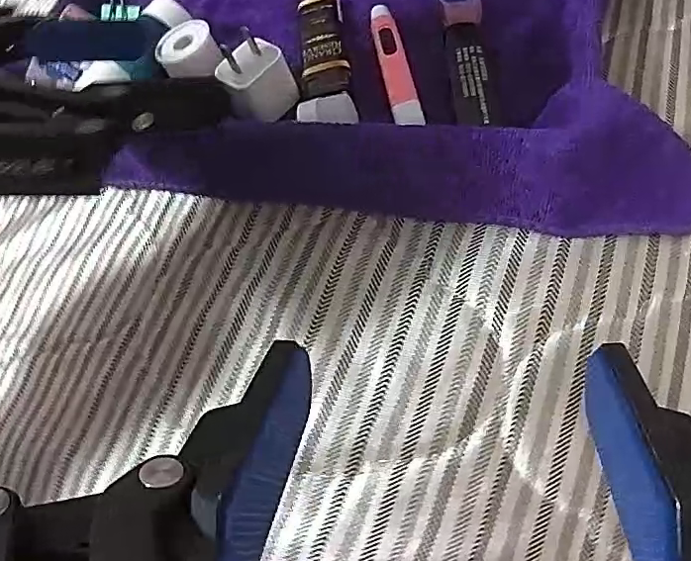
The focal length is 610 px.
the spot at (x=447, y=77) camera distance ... 10.1 inches
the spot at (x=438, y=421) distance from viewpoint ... 7.6 inches
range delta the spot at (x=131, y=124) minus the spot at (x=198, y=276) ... -2.9 inches
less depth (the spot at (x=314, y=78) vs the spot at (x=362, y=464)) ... the spot at (x=362, y=464)
